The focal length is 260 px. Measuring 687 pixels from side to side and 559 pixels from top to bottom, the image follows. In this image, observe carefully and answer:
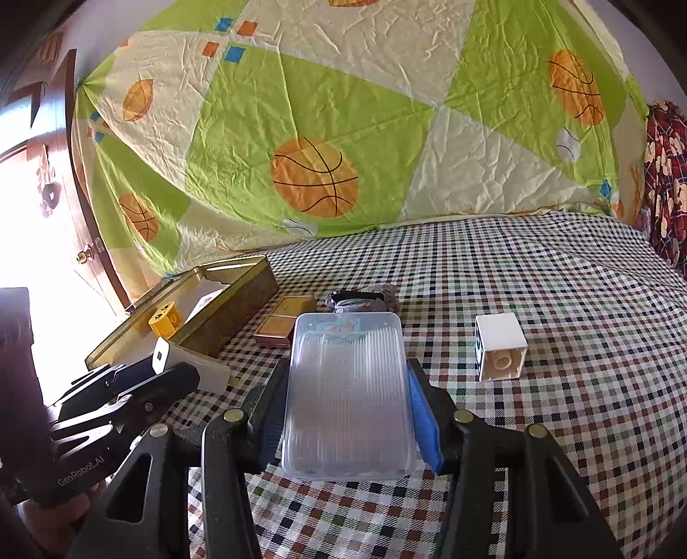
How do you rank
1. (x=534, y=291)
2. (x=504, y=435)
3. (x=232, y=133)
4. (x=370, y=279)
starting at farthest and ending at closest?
(x=232, y=133)
(x=370, y=279)
(x=534, y=291)
(x=504, y=435)

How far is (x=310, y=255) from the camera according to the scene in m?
0.46

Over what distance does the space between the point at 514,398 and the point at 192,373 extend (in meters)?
0.20

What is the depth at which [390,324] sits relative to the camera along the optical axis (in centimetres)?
12.1

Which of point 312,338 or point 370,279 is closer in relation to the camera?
point 312,338

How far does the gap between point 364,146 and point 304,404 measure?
41.1 centimetres

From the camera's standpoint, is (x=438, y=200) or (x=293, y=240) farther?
(x=293, y=240)

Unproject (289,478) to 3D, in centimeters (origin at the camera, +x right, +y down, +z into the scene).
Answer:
(-3.5, 11.2, 13.2)

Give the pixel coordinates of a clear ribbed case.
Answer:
(349, 391)

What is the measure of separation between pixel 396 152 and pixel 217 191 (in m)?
0.36

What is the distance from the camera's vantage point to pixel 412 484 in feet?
0.38

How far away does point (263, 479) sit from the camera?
0.436ft

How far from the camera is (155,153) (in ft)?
1.41

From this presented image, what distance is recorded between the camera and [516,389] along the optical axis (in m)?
0.14

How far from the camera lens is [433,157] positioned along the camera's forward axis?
0.38 meters

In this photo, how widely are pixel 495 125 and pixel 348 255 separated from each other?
342 mm

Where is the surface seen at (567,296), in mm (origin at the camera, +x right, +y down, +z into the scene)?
(226, 0, 199)

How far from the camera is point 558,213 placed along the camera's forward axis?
1.141ft
